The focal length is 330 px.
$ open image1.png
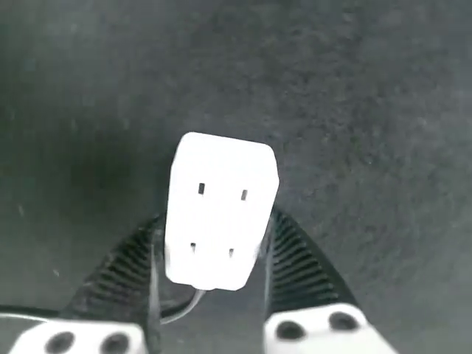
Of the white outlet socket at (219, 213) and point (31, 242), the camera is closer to the white outlet socket at (219, 213).
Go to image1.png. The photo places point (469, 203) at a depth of 4.4 in.
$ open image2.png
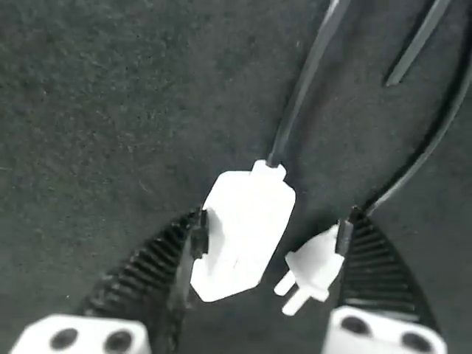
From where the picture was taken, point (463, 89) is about 4.5 in away.
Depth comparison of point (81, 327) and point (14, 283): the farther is point (14, 283).
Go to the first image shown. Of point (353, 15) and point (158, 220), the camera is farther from point (158, 220).
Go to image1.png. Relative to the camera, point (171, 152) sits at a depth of 4.2 in.
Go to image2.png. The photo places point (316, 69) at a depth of 4.5 in.
